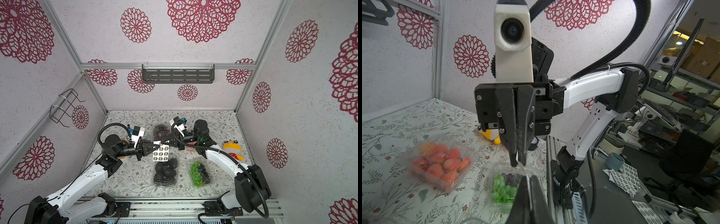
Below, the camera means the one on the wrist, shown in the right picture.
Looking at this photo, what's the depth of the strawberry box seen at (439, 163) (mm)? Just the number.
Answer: 354
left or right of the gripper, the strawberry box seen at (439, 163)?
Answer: left
